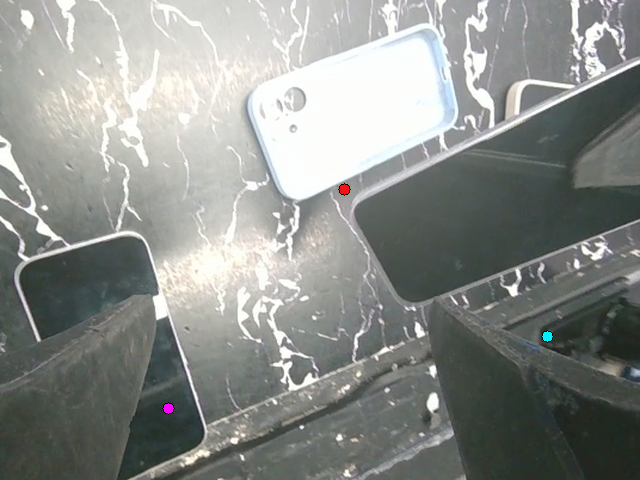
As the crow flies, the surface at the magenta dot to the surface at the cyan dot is 351 mm.
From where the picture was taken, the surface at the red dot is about 330 mm away.
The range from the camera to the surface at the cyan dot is 449 mm.
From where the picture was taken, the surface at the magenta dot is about 283 mm away.
